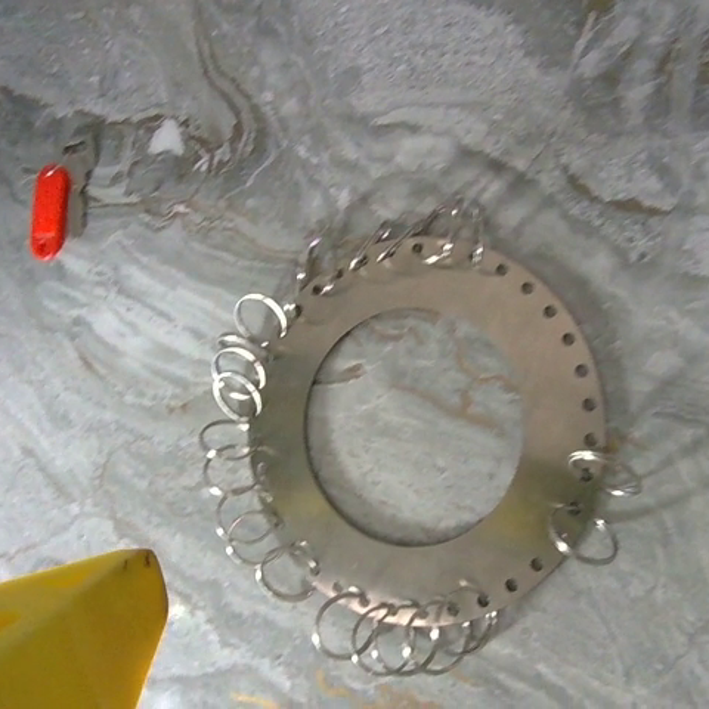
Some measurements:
For the arm to point straight at the red key, its up/down shift in the gripper's own frame is 1.0 inches up.
Aligning the TCP with the red key requires a shift to the left.
In the gripper's forward direction, the gap from the tips to the red key measures 8.8 inches.
